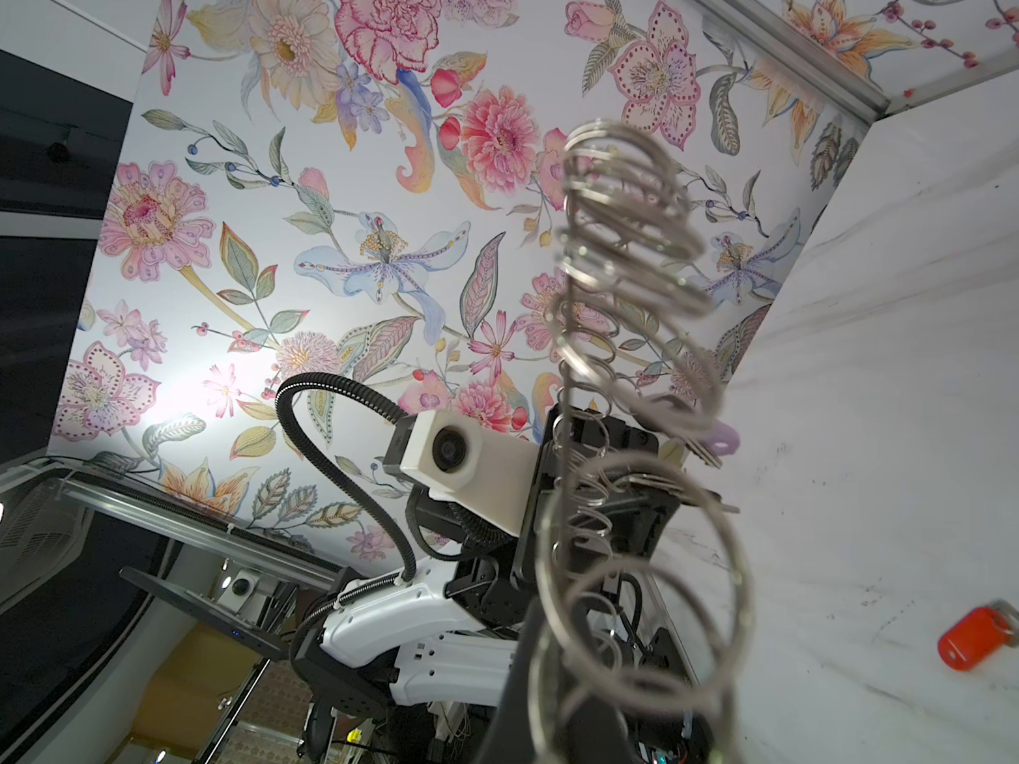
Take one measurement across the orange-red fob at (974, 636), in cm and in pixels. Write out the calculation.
Actual span: about 4.8 cm
Edge pixels: (944, 660), (1003, 615)
Apparent span = sqrt((1003 - 944)^2 + (660 - 615)^2) = 74 px
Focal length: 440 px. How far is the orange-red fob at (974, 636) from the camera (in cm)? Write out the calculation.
Distance from the camera = focal length * actual span / apparent span = 440 * 4.8 / 74 = 28.5 cm
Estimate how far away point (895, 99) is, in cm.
63.4
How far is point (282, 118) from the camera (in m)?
0.62
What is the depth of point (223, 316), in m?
0.68
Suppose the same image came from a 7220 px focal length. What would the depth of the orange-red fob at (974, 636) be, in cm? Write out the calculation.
Distance from the camera = focal length * actual span / apparent span = 7220 * 4.8 / 74 = 468.3 cm
